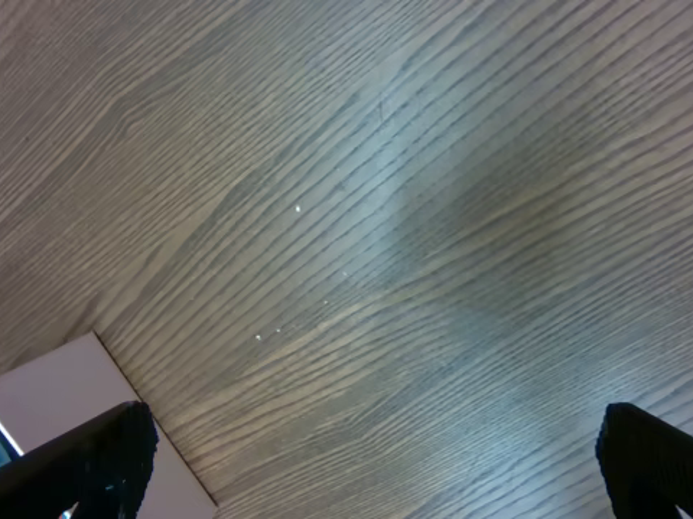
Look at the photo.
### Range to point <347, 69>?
312 millimeters.

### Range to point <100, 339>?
400 millimeters.

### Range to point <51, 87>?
363 millimeters.

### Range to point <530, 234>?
308 millimeters.

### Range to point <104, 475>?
82 millimeters.

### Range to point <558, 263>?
308 millimeters.

